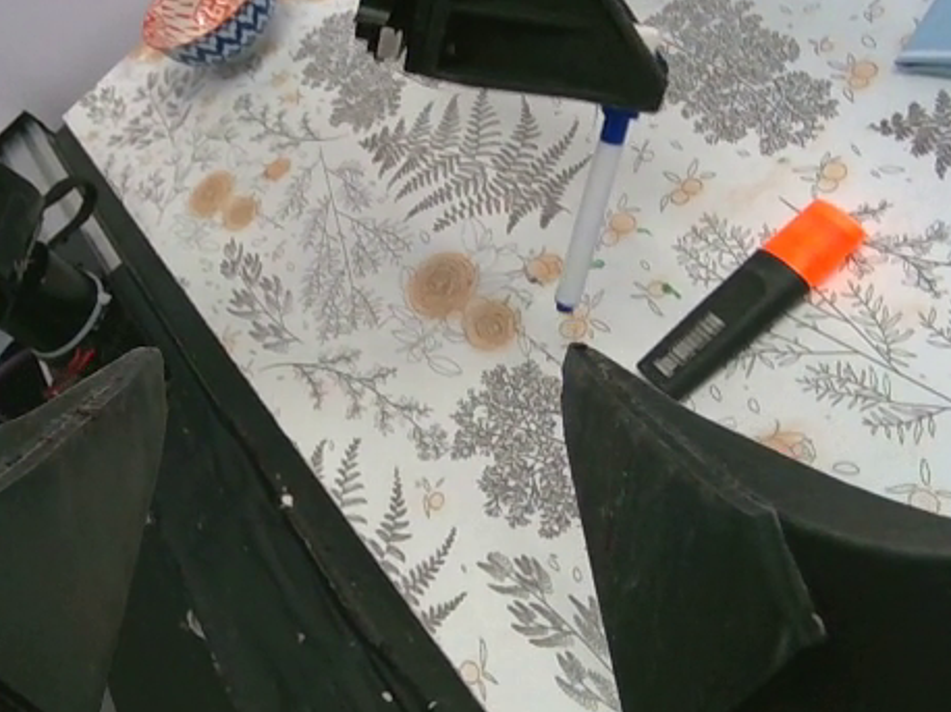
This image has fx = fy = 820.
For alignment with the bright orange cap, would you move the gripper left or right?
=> right
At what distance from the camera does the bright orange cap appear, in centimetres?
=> 33.3cm
